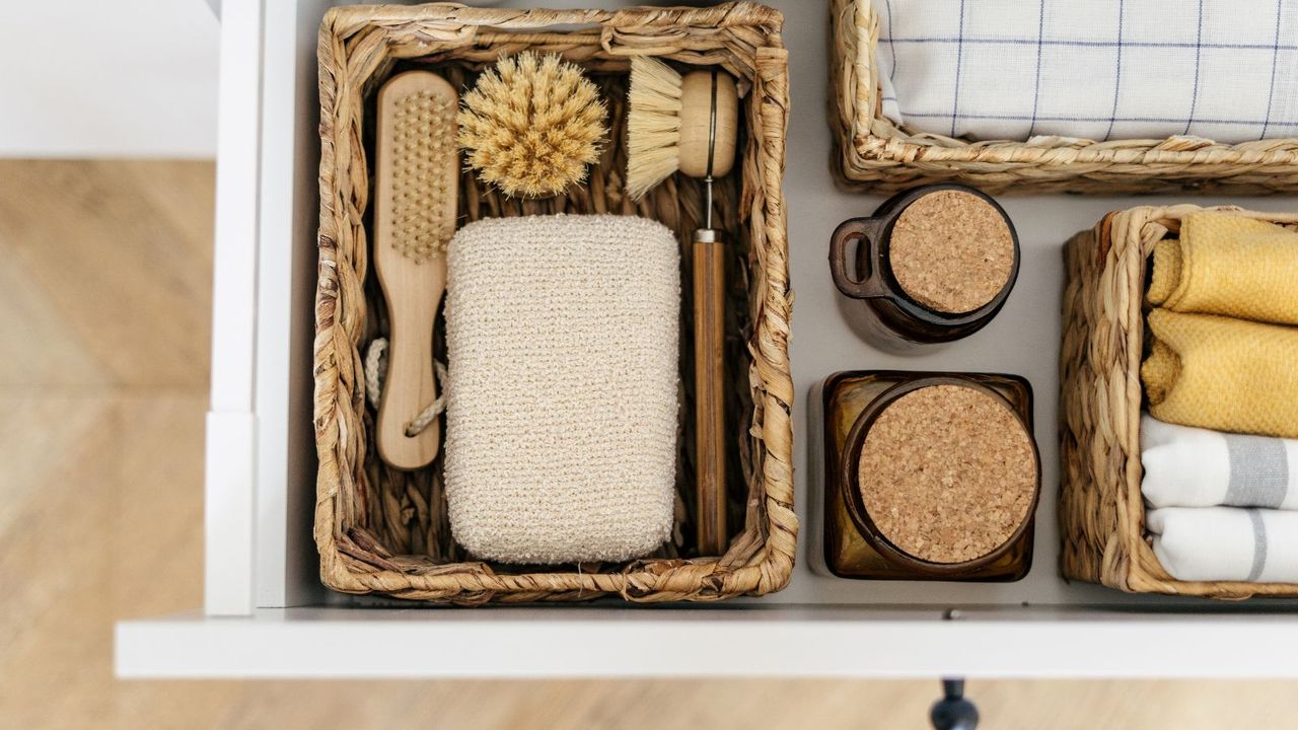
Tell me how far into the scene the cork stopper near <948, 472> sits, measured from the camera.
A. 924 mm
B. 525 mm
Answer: B. 525 mm
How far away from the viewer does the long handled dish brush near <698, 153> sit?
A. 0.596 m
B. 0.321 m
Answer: A. 0.596 m
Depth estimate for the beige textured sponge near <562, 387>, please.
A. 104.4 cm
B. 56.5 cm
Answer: B. 56.5 cm
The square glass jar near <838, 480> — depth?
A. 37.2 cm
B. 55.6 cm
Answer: B. 55.6 cm
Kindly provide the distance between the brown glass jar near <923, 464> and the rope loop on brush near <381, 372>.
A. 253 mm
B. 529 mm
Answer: A. 253 mm
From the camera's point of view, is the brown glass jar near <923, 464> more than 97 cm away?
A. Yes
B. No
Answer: B. No
